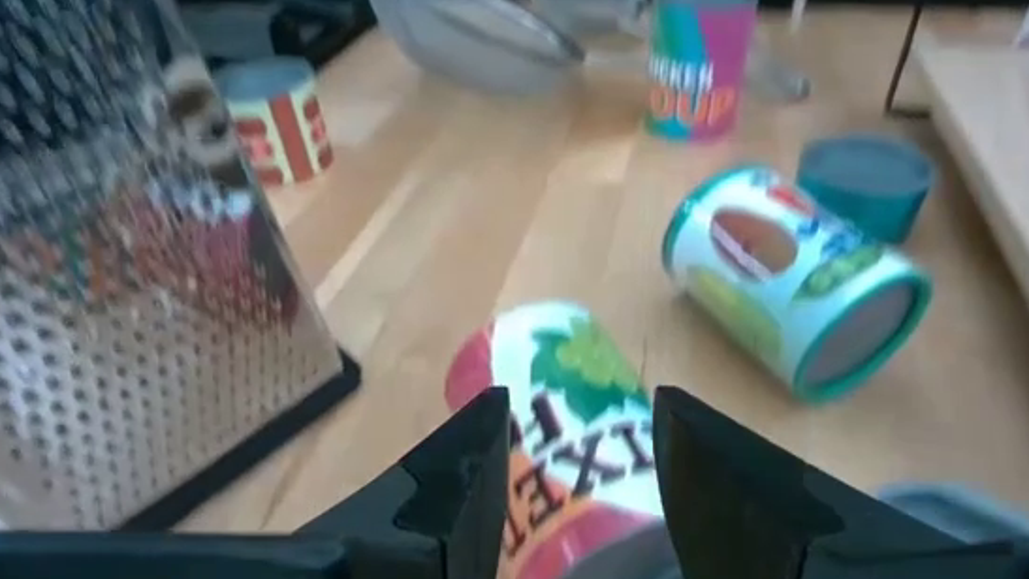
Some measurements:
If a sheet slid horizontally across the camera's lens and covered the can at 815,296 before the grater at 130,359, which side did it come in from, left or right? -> Right.
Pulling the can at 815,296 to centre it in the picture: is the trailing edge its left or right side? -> Right.
